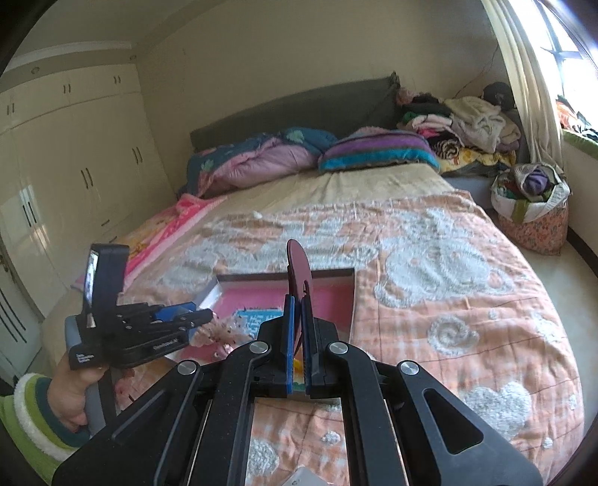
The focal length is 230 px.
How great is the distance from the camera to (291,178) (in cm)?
131.4

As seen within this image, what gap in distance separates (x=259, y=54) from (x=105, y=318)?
2.566 m

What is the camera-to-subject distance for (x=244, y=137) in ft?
6.739

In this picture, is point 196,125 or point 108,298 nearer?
point 108,298

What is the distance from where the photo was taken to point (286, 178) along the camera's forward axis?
52.96 inches

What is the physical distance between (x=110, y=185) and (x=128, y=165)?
14.38 inches

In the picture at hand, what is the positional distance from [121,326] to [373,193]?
2.624 ft

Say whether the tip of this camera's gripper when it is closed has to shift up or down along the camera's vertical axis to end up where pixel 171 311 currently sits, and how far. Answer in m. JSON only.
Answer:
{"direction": "down", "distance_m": 0.046}

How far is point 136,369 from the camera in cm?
31.0

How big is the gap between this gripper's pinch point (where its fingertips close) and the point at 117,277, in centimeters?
15.0

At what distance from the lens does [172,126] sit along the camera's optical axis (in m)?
2.275

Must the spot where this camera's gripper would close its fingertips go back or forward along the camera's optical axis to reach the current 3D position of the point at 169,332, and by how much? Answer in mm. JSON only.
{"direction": "forward", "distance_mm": 48}

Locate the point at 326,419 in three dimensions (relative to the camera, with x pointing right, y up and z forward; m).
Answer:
(0.033, -0.197, 0.204)

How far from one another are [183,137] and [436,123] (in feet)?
8.649

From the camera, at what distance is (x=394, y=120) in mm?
1606

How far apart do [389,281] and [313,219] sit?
1.211 feet

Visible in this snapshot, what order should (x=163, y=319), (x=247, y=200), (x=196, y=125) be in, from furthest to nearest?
(x=196, y=125), (x=247, y=200), (x=163, y=319)

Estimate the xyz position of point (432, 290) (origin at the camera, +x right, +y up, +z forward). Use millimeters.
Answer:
(222, -75, 325)

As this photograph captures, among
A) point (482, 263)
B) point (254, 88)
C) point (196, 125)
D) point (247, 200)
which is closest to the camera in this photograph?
point (482, 263)

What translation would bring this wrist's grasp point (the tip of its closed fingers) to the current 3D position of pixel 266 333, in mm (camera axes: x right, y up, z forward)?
(-15, -2, -35)

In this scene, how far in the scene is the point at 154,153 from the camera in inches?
95.85

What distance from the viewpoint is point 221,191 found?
1.420 metres

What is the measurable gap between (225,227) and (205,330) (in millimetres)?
548

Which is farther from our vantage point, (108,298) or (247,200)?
(247,200)

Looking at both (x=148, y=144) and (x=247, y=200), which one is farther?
(x=148, y=144)

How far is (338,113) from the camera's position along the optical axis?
1741 millimetres

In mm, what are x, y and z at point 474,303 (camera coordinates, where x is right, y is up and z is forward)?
(267, -89, 262)
